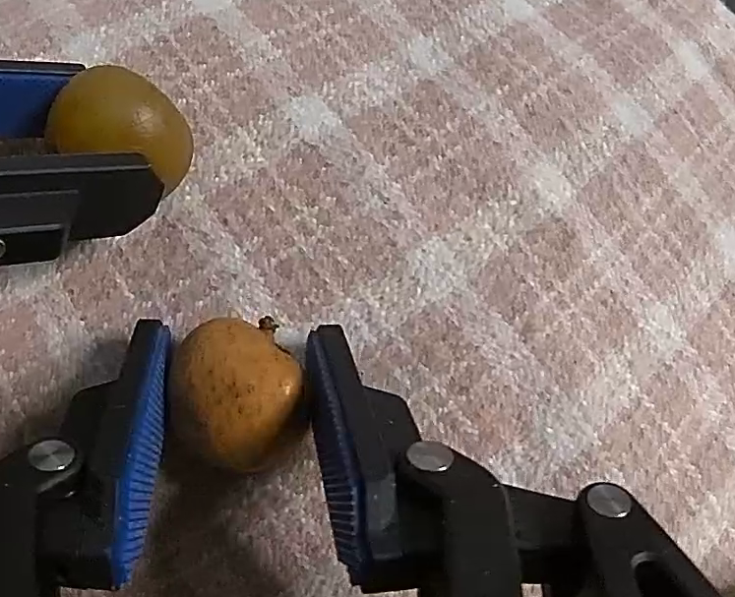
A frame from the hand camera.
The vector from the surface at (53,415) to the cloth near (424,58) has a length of 12.9 cm.
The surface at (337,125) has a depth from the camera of 14.5 cm.
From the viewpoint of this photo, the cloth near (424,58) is 15.6 cm away.
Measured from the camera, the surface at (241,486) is 11.9 cm away.
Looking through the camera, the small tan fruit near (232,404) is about 10.3 cm away.
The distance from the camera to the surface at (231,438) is 10.3 cm.
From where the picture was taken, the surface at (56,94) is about 11.7 cm away.
